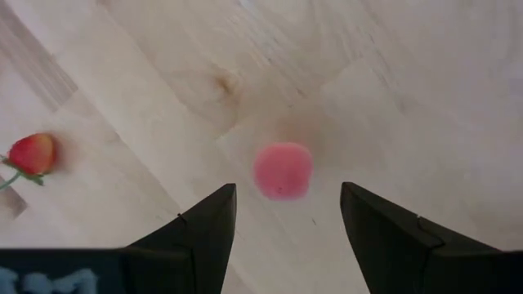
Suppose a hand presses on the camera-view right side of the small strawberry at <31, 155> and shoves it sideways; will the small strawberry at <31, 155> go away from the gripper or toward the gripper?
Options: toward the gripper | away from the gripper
away from the gripper
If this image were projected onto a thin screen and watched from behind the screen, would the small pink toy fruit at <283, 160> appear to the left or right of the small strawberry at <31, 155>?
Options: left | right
left
